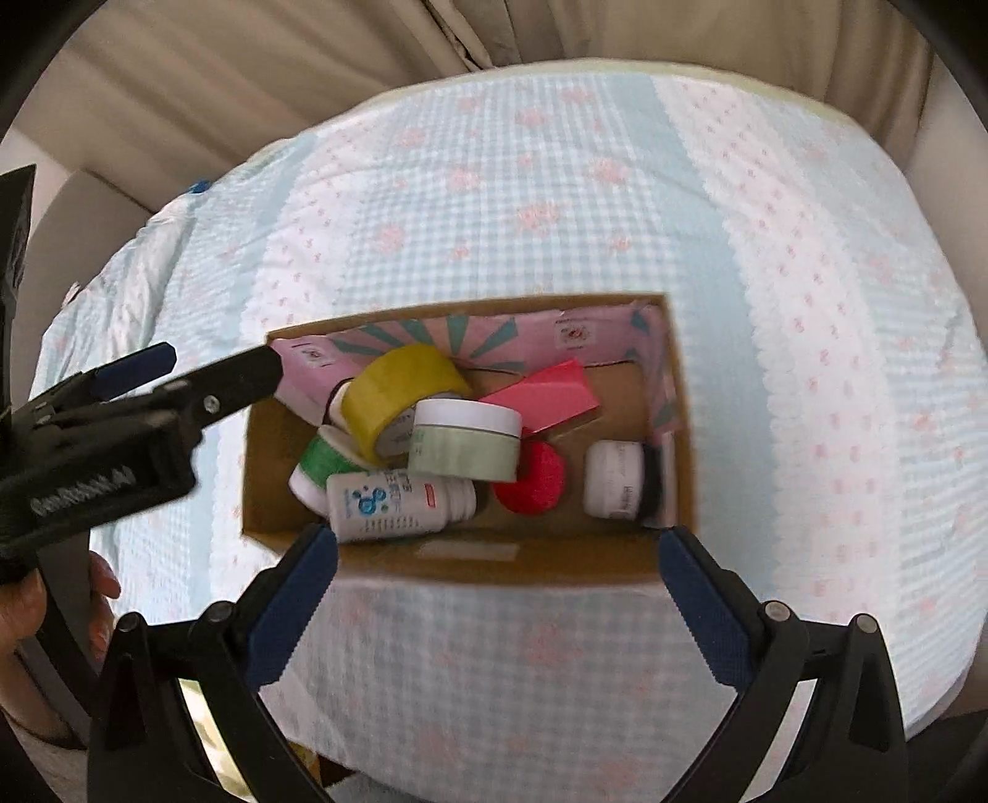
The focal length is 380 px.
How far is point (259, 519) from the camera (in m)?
0.250
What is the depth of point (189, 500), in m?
0.377
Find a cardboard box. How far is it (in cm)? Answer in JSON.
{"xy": [560, 547], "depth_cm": 24.2}
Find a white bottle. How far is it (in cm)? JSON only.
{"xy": [396, 503], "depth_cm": 24.2}
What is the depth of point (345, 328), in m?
0.259
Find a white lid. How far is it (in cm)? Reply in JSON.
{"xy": [464, 414], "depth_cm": 21.4}
